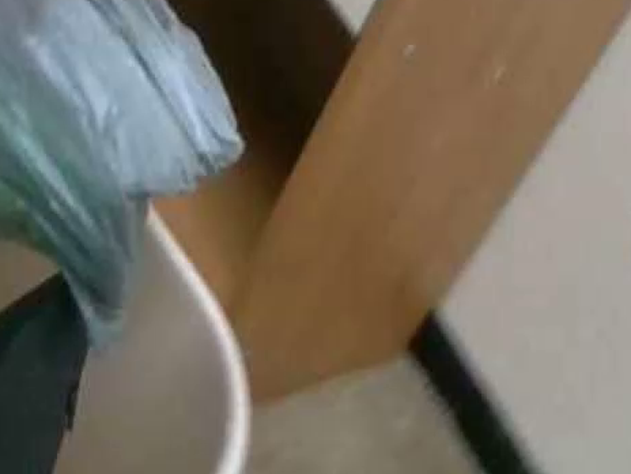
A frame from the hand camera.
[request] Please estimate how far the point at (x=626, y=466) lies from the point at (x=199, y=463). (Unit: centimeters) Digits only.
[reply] 55.5
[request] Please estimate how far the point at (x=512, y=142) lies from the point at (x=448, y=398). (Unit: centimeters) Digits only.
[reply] 24.3
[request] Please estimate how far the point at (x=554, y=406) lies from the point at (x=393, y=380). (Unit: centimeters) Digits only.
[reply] 16.7
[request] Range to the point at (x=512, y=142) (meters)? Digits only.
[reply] 0.603
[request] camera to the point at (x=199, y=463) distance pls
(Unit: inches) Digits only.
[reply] 7.2
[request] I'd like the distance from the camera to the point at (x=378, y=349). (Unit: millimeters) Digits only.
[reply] 706
